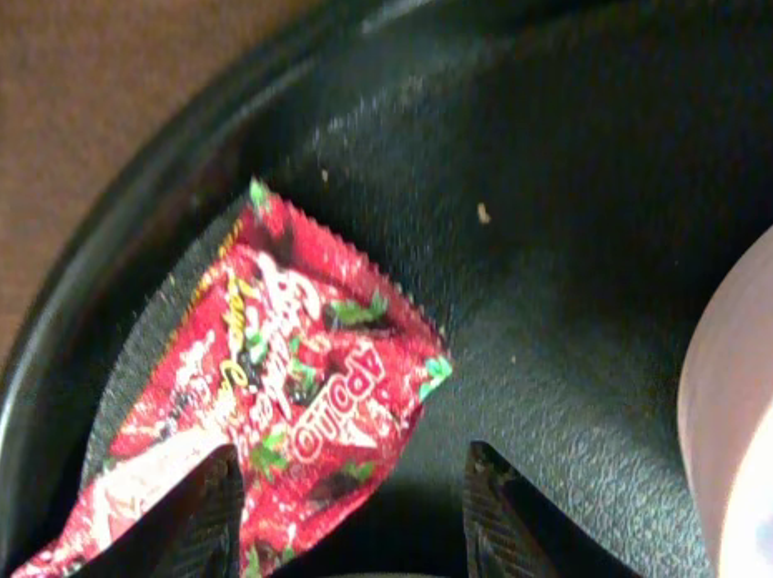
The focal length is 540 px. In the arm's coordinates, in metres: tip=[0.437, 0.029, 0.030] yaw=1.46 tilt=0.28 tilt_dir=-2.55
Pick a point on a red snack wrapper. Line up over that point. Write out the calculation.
Red snack wrapper: pixel (301, 367)
Spot straight below the gripper: (368, 426)
Gap right in the image ≈ -0.014 m
Gap up in the image ≈ 0.010 m
Image right, in the arm's axes = (cos(yaw), sin(yaw)) = (cos(1.46), sin(1.46)) = (0.111, 0.994)
Image up, in the arm's axes = (-sin(yaw), cos(yaw)) = (-0.994, 0.111)
Move = gap right × image right + gap up × image up = -0.014 × (0.111, 0.994) + 0.010 × (-0.994, 0.111) = (-0.011, -0.013) m
Goal = tip + move = (0.437, 0.029) + (-0.011, -0.013) = (0.426, 0.016) m
Length of the move = √((-0.011)² + (-0.013)²) = 0.017 m
Lined up before the move (within 0.02 m)? 0.017 < 0.02, so yes
